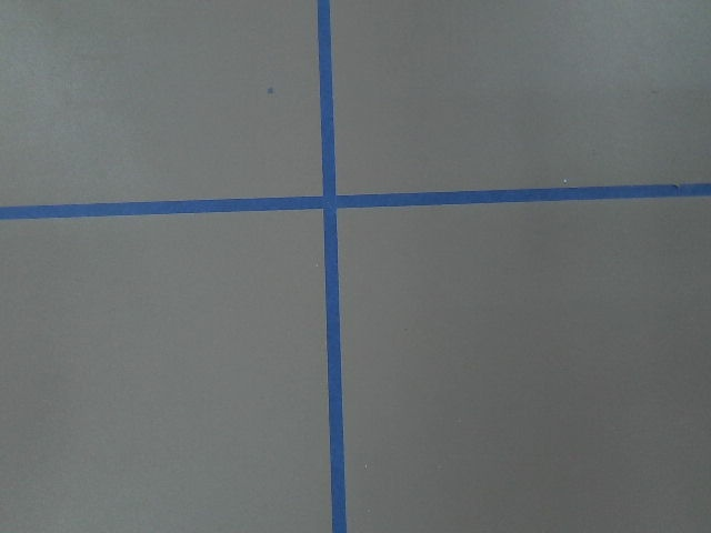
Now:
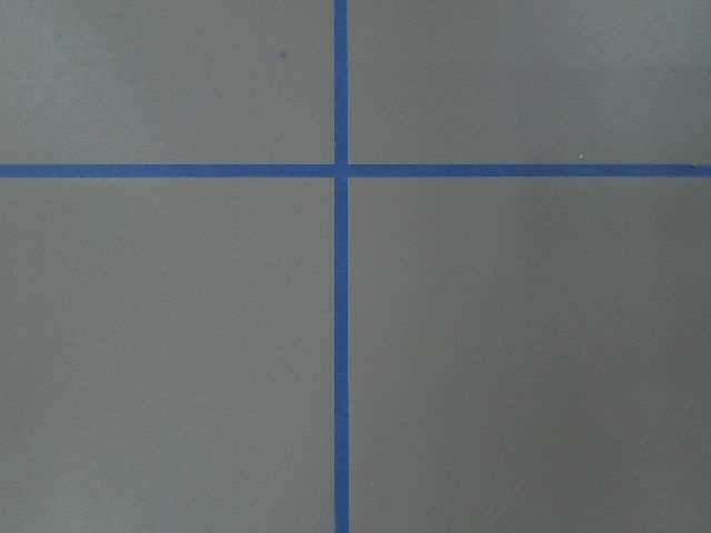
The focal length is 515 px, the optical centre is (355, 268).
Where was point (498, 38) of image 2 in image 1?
[480, 67]
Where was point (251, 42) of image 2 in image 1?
[239, 79]
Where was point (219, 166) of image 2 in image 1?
[211, 201]
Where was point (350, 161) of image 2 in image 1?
[338, 193]
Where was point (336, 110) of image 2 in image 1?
[323, 143]
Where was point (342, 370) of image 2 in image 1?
[337, 398]
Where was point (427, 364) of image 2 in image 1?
[420, 390]
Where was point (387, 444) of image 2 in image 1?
[383, 471]
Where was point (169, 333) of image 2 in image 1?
[166, 368]
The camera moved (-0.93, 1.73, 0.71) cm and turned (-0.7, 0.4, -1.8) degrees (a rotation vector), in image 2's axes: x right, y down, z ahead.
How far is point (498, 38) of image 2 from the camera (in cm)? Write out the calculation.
Match in image 1: (480, 67)
Lens distortion: small
With the camera's turn undone = (480, 67) rotated by (0.7, -0.4, 1.8) degrees = (483, 64)
Shift in y = 64 - 38 = 26 px
Pixels from centre = 64 - 268 = -204 px
Depth = (focal length × move down - pixels from centre × move ahead) / shift = (515 × 1.73 - (-204) × 0.71) / 26 = (890.95 - (-144.84)) / 26 = 1035.79 / 26 = 39.8 cm
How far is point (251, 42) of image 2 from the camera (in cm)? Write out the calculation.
Match in image 1: (239, 79)
Lens distortion: small
With the camera's turn undone = (239, 79) rotated by (0.7, -0.4, 1.8) degrees = (241, 68)
Shift in y = 68 - 42 = 26 px
Pixels from centre = 68 - 268 = -200 px
Depth = (focal length × move down - pixels from centre × move ahead) / shift = (515 × 1.73 - (-200) × 0.71) / 26 = (890.95 - (-142)) / 26 = 1032.95 / 26 = 39.7 cm
